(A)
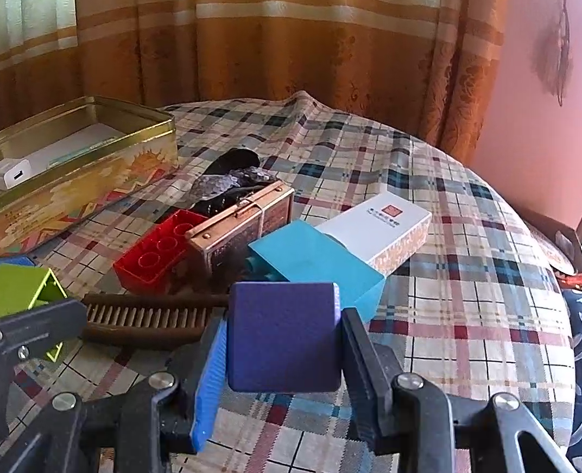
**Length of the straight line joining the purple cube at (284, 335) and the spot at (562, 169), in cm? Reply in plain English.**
~93.7 centimetres

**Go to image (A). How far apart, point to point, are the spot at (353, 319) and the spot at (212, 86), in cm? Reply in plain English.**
Close to 70.6 centimetres.

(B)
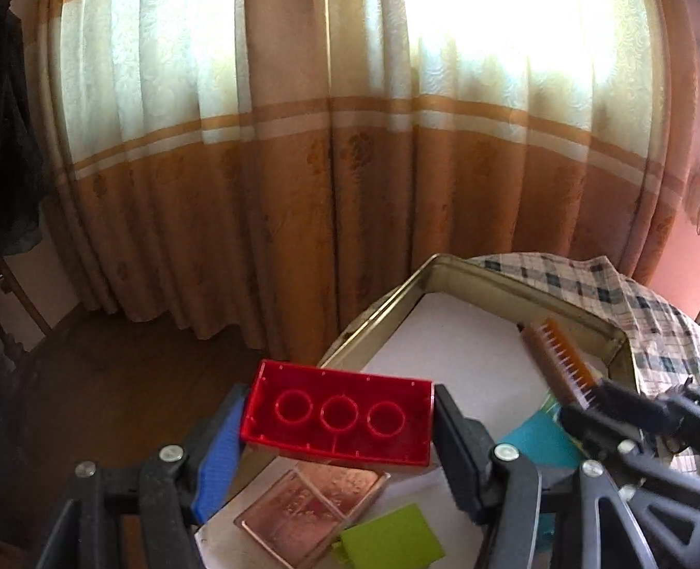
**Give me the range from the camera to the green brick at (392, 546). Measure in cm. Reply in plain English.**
9.7 centimetres from the camera.

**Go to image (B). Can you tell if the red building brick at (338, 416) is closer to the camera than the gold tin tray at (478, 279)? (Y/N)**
Y

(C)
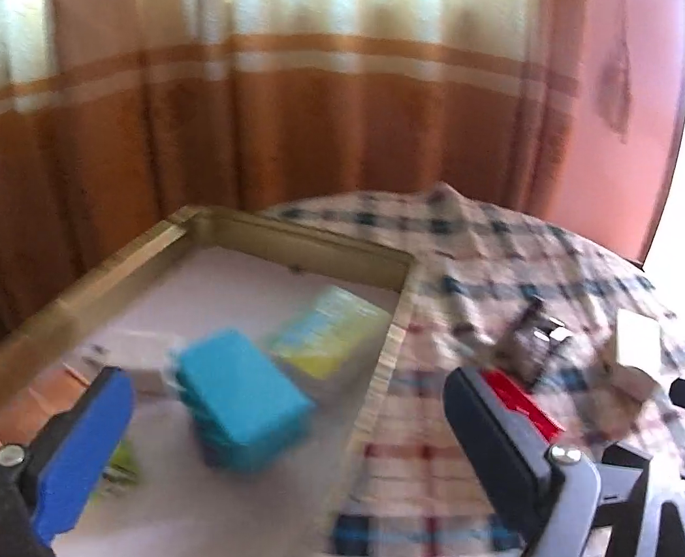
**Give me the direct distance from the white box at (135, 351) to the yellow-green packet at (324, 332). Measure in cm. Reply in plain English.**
My estimate is 11.6 centimetres.

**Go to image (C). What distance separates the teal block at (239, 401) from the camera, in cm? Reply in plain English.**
16.3 centimetres or so.

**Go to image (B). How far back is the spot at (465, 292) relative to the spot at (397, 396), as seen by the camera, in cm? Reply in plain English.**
About 17.4 centimetres further away.

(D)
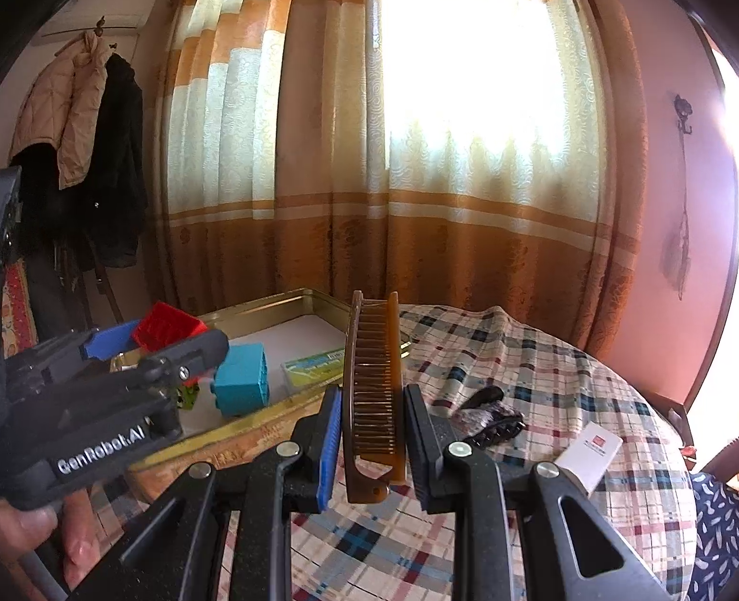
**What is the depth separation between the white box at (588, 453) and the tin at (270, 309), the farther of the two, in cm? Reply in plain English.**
That's about 22.0 centimetres.

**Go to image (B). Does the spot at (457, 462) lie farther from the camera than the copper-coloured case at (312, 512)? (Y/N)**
N

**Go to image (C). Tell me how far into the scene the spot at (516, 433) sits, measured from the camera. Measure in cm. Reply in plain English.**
About 8.2 centimetres.

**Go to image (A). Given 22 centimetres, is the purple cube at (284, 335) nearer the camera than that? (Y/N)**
Y

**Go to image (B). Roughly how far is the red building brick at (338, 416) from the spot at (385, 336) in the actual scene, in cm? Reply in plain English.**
My estimate is 13.6 centimetres.

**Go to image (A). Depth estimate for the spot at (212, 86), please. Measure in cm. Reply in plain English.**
I'd estimate 68.0 centimetres.

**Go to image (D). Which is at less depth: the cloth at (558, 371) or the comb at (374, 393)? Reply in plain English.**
the comb

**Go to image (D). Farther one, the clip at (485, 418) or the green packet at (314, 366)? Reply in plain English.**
The green packet is deeper.

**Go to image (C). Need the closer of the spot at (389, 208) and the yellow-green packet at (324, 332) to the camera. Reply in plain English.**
The yellow-green packet at (324, 332) is closest.

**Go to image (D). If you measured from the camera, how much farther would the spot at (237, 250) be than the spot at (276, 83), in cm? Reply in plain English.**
27.8 centimetres behind.

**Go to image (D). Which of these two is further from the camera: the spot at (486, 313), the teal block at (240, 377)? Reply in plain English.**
It's the spot at (486, 313).

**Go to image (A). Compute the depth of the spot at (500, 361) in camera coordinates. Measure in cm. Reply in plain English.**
Looks like 13.8 centimetres.

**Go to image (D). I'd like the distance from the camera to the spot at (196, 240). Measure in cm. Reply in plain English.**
Maybe 113.8 centimetres.

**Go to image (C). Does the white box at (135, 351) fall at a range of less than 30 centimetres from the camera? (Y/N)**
Y

